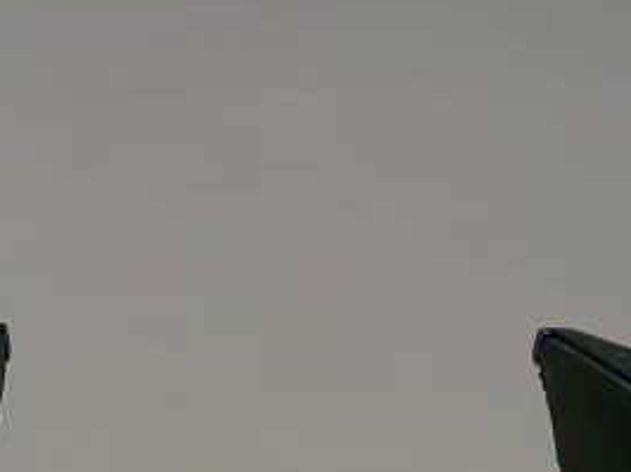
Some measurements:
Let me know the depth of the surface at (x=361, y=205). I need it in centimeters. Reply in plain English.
36.4 centimeters or so.
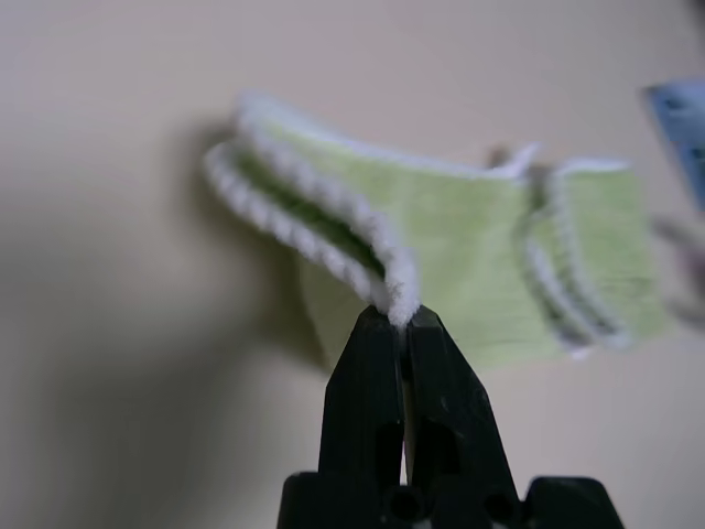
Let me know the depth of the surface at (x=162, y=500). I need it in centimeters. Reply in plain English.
16.2 centimeters or so.
